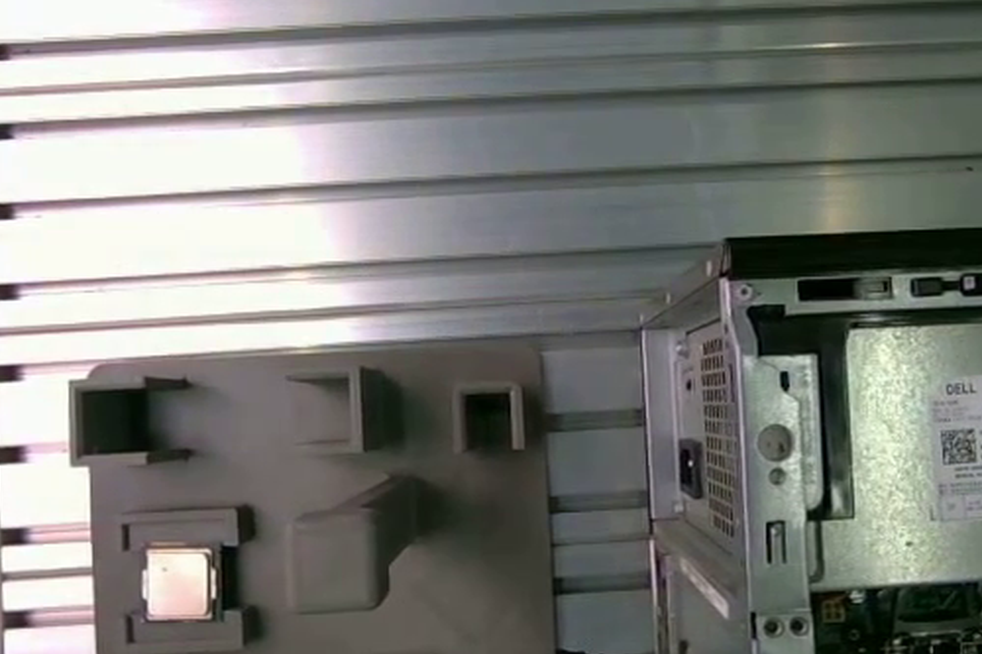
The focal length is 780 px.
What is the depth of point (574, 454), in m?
0.382
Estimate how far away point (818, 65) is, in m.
0.393
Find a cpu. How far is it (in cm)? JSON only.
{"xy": [179, 584], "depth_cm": 35.6}
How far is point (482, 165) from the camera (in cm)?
38.7
